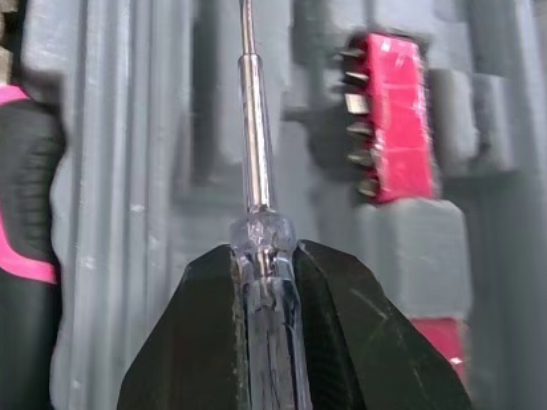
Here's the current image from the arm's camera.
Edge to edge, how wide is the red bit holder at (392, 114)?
2.0 cm

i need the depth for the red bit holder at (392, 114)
13.6 cm

